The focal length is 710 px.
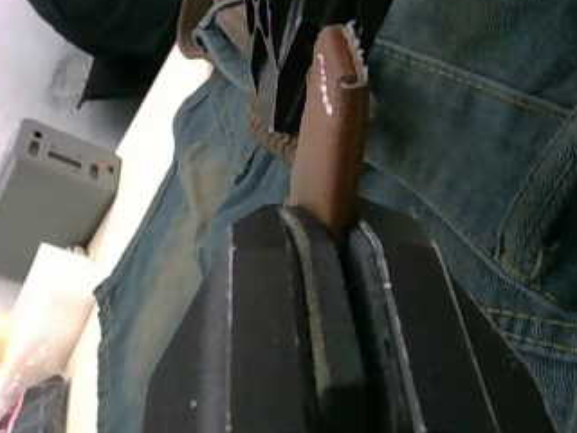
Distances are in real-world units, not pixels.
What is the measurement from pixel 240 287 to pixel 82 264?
626 millimetres

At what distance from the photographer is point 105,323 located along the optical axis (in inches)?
21.64

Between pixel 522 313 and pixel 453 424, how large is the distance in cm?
13.3

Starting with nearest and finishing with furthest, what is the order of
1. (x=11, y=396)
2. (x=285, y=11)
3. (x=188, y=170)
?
(x=285, y=11) → (x=188, y=170) → (x=11, y=396)

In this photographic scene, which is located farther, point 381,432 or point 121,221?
point 121,221

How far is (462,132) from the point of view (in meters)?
0.223

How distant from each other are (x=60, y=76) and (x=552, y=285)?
976 mm

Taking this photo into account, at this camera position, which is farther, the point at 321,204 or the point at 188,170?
the point at 188,170

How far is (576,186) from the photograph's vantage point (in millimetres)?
157

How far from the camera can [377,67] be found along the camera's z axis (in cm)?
27.3

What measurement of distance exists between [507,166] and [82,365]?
48.2 centimetres

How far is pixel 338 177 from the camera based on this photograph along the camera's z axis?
0.262 ft

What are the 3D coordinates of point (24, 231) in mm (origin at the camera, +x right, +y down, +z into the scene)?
(-280, 16, 744)

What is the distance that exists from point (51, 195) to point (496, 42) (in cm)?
58.2

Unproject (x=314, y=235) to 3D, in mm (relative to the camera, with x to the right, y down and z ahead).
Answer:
(3, 2, 80)

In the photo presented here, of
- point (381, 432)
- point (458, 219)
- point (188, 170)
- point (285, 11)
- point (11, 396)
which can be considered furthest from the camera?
point (11, 396)

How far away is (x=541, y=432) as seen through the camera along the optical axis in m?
0.062

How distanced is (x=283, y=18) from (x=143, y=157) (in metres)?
0.526

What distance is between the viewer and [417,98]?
0.248 meters

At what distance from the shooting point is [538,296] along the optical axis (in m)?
0.175

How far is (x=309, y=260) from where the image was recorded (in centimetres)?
7.5

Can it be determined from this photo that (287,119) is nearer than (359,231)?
No

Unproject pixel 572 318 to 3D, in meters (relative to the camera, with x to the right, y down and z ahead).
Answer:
(0.066, 0.024, 0.168)
